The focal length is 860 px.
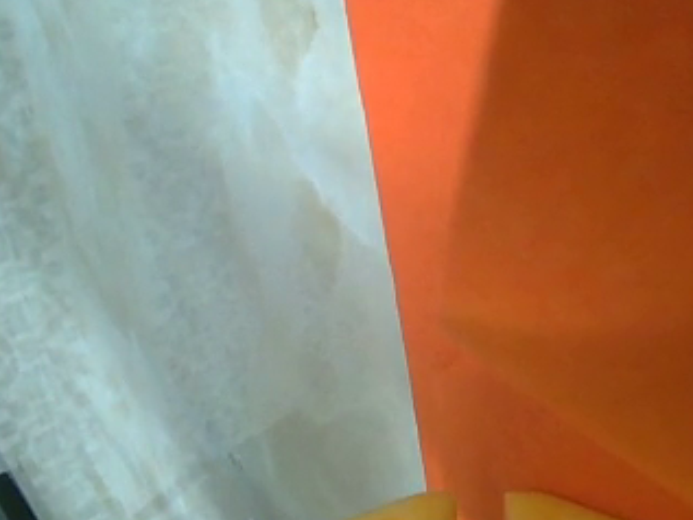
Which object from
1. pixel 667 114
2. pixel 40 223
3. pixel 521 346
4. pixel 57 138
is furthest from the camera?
pixel 40 223

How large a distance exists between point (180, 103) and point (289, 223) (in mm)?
32

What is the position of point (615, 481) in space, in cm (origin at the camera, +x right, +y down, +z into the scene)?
(2.4, 2.0, 7.7)

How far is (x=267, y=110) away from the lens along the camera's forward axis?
0.115 meters

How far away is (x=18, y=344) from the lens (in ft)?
1.049

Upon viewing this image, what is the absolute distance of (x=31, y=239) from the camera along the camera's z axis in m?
0.251

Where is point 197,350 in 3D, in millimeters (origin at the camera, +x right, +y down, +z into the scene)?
(-27, 17, 166)

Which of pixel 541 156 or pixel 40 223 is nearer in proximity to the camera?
pixel 541 156

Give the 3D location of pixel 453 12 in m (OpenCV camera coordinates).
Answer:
(0.009, -0.022, 0.074)

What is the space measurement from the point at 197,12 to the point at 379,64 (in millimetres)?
47

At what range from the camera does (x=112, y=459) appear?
0.834 ft

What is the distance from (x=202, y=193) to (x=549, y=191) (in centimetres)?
8.0

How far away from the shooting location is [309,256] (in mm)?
118

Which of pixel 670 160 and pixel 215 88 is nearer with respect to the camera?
pixel 670 160

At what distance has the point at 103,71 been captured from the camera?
16.2 cm

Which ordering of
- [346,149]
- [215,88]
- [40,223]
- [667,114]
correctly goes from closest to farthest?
[667,114] < [346,149] < [215,88] < [40,223]

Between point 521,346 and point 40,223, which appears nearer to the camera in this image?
point 521,346

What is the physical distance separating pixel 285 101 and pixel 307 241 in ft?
0.063

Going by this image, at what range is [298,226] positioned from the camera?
118 millimetres

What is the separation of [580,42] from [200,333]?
0.367ft

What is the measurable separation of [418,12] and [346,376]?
0.057 m

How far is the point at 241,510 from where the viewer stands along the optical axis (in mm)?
174

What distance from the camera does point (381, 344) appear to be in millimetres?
109
